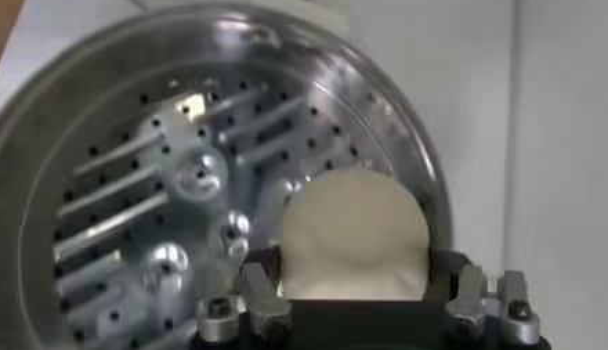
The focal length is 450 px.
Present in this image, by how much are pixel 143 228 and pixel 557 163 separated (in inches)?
16.78

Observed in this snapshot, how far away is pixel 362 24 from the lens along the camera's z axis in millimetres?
567

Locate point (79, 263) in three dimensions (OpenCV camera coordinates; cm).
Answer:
(-15.9, 6.2, 33.5)

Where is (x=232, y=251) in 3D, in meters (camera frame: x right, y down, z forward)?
(-0.053, 0.056, 0.347)

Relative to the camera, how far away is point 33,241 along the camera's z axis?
33.2cm

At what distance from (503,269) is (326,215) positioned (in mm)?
396

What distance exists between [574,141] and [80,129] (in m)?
0.469

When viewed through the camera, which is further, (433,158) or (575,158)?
(575,158)

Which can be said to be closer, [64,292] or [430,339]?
[430,339]

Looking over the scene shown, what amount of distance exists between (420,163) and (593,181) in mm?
234

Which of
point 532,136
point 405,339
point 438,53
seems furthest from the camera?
point 438,53

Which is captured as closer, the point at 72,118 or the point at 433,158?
the point at 433,158

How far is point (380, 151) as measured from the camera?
37.1 centimetres

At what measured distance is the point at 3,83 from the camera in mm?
497

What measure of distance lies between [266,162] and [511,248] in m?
0.342

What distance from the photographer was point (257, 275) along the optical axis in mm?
180

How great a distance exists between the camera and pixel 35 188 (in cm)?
33.5

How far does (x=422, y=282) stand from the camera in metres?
0.210

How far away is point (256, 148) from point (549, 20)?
0.431 meters

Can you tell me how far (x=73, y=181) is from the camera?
344 mm

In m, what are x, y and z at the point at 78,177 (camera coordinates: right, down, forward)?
(-0.166, 0.001, 0.345)

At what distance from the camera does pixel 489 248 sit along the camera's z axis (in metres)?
0.534

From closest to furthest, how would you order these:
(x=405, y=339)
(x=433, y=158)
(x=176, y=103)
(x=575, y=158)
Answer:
1. (x=405, y=339)
2. (x=433, y=158)
3. (x=176, y=103)
4. (x=575, y=158)
